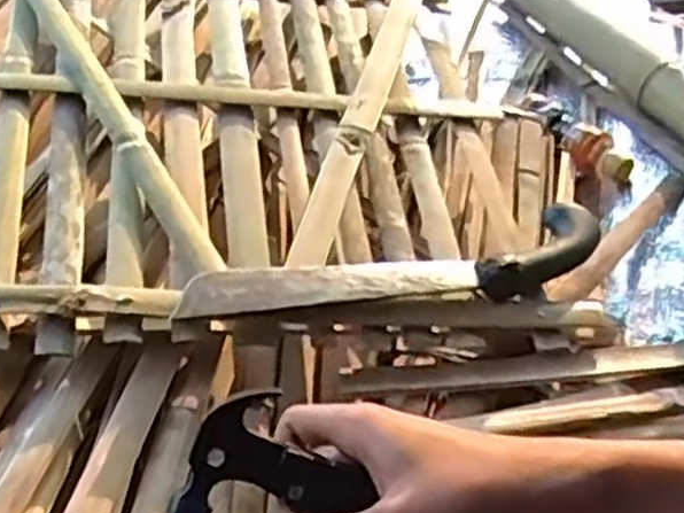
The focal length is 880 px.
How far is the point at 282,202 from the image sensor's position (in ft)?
2.609

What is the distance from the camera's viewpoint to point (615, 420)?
0.677 metres

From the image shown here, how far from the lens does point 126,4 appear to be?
0.885 meters

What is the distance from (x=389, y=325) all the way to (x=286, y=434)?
0.830 ft

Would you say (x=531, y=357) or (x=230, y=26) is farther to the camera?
(x=230, y=26)

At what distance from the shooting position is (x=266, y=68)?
87.8cm

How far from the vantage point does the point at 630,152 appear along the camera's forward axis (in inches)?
38.91

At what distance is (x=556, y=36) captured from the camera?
115.7 cm

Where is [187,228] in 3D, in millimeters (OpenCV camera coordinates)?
(-123, -22, 692)

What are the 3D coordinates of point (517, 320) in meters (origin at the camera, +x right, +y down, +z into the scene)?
(0.139, 0.051, 0.711)

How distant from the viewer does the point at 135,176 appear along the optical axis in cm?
71.2

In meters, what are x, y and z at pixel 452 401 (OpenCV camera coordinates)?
(0.085, 0.112, 0.686)

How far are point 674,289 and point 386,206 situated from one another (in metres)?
0.281

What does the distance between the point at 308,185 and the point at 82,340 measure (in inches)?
9.75

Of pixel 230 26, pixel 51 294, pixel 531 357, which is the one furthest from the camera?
pixel 230 26

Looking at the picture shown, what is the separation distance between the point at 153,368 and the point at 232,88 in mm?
301

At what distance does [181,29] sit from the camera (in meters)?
0.849

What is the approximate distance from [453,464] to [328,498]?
2.56 inches

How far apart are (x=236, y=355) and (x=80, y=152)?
228mm

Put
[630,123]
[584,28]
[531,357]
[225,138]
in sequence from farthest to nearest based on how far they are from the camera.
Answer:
[584,28]
[630,123]
[225,138]
[531,357]

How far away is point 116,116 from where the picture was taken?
0.746 m

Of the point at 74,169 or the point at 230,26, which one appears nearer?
the point at 74,169

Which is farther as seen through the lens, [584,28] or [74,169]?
[584,28]
